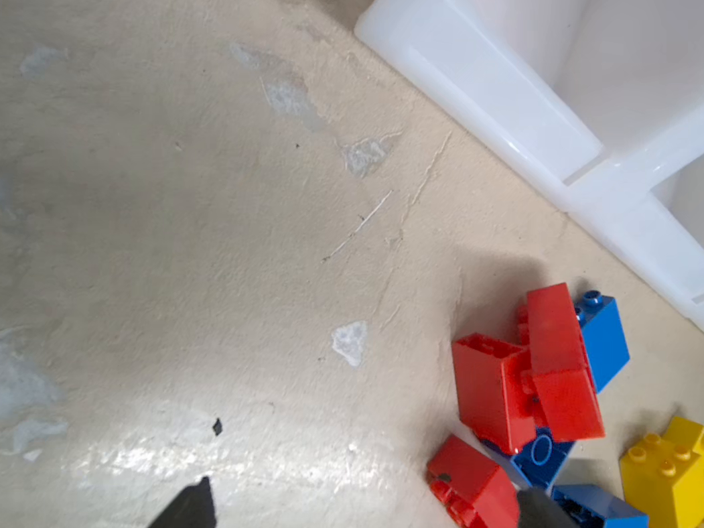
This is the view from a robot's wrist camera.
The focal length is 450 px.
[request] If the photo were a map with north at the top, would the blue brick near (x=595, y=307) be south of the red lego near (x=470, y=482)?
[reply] No
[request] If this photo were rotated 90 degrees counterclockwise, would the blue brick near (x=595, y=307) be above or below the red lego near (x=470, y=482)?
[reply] Above
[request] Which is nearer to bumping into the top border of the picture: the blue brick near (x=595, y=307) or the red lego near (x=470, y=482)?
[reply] The blue brick
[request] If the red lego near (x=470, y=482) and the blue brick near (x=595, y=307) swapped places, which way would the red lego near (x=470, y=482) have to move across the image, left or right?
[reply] Right
